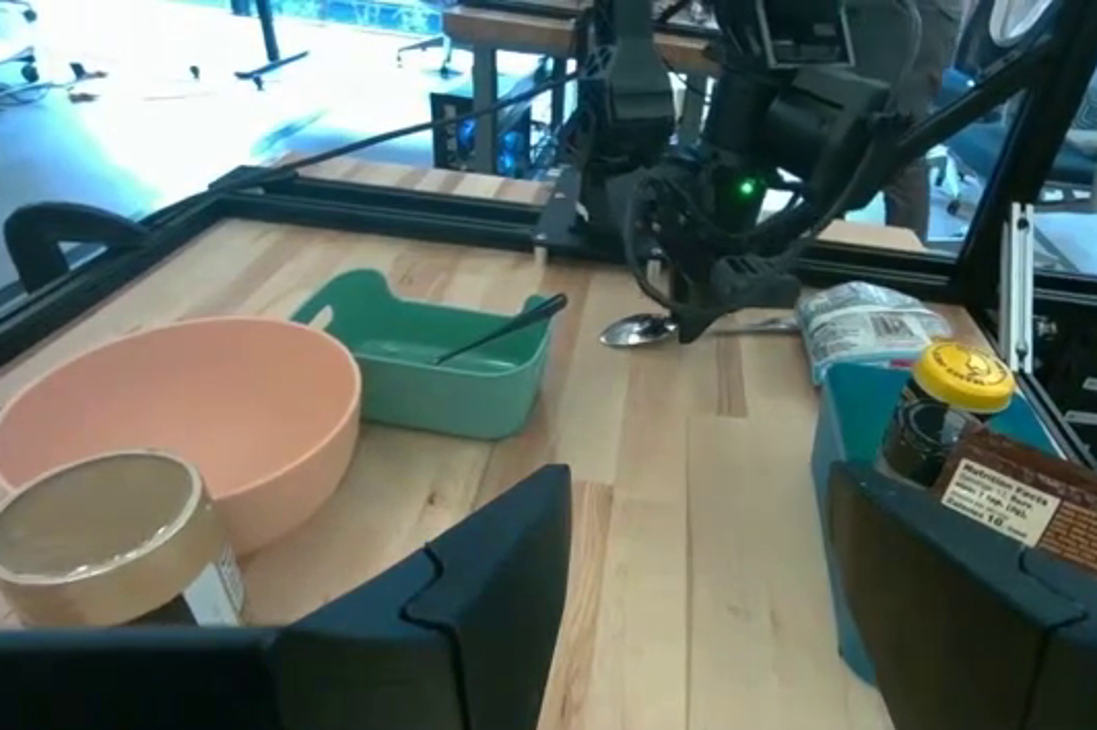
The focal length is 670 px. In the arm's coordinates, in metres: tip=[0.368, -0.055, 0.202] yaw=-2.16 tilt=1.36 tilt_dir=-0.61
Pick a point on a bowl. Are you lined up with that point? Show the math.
Bowl: at (450, 384)
Where the gripper would land, going straight down: below the image
Offset right in the image: about -0.112 m
Offset up in the image: about 0.241 m
Image right, in the arm's axes = (cos(yaw), sin(yaw)) = (cos(-2.16), sin(-2.16)) = (-0.556, -0.831)
Image up, in the arm's axes = (-sin(yaw), cos(yaw)) = (0.831, -0.556)
Move = offset right * image right + offset up * image up = -0.112 * (-0.556, -0.831) + 0.241 * (0.831, -0.556) = (0.263, -0.041) m
Goal = tip + move = (0.368, -0.055) + (0.263, -0.041) = (0.631, -0.096) m
Distance to move = sqrt(0.263^2 + (-0.041)^2) = 0.266 m
Lined up (within 0.02 m)? 0.266 >= 0.02, so no
